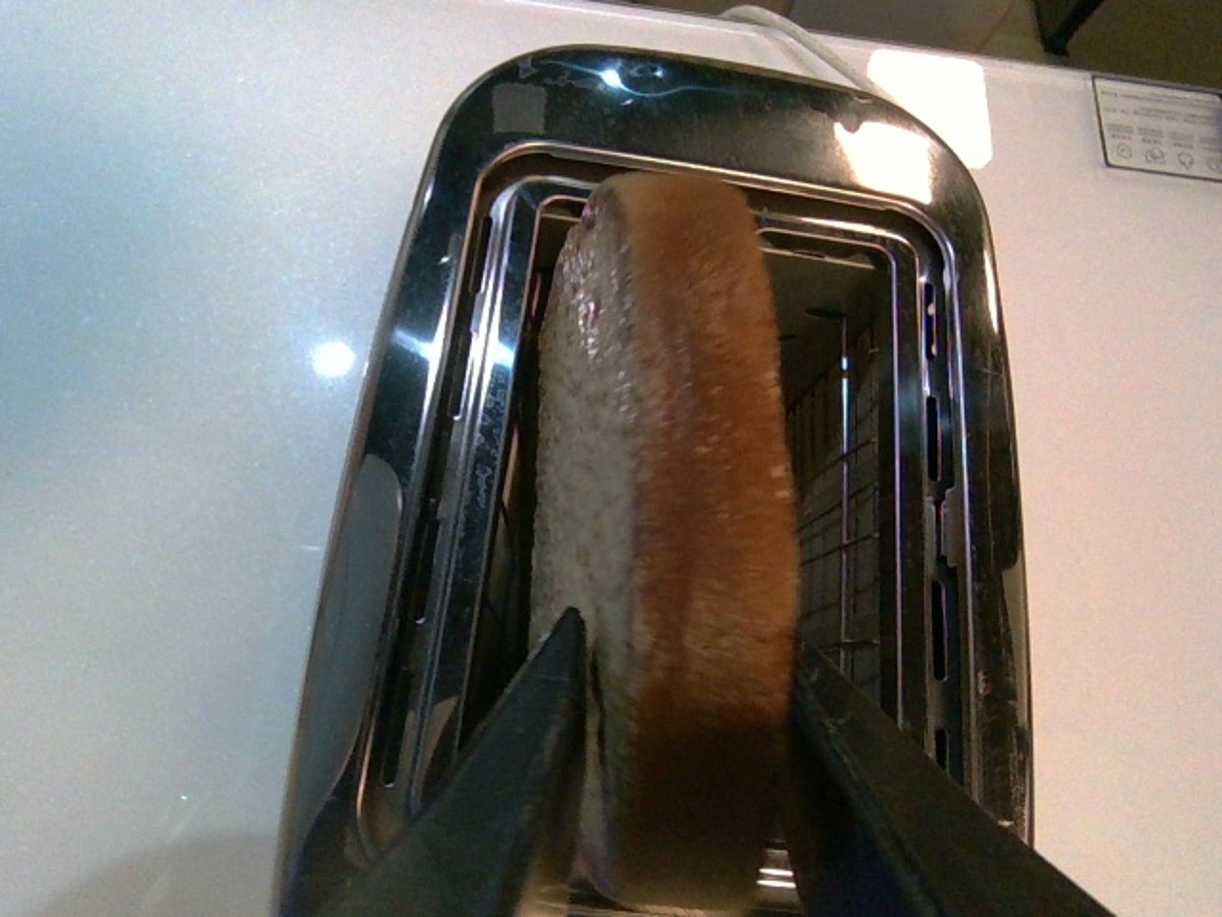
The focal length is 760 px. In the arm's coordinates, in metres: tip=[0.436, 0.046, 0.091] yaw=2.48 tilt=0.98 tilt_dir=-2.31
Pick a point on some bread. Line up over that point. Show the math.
Bread: pixel (669, 440)
Where the gripper would land: (670, 637)
Gap right in the image ≈ -0.006 m
Gap up in the image ≈ 0.014 m
Image right, in the arm's axes = (cos(yaw), sin(yaw)) = (cos(2.48), sin(2.48)) = (-0.789, 0.614)
Image up, in the arm's axes = (-sin(yaw), cos(yaw)) = (-0.614, -0.789)
Move = gap right × image right + gap up × image up = -0.006 × (-0.789, 0.614) + 0.014 × (-0.614, -0.789) = (-0.004, -0.015) m
New position = tip + move = (0.436, 0.046) + (-0.004, -0.015) = (0.432, 0.031) m
Length of the move = √((-0.004)² + (-0.015)²) = 0.016 m
Lined up to begin with (within 0.02 m)? 0.016 < 0.02, so yes
